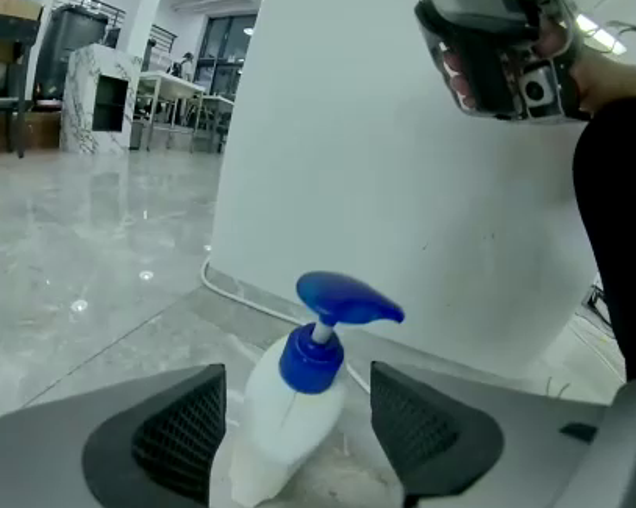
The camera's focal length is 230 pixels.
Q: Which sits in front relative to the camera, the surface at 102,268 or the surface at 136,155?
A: The surface at 102,268.
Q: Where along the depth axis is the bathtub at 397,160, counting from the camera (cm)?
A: 30.8 centimetres.
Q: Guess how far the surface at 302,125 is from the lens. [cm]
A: 32.0 centimetres.
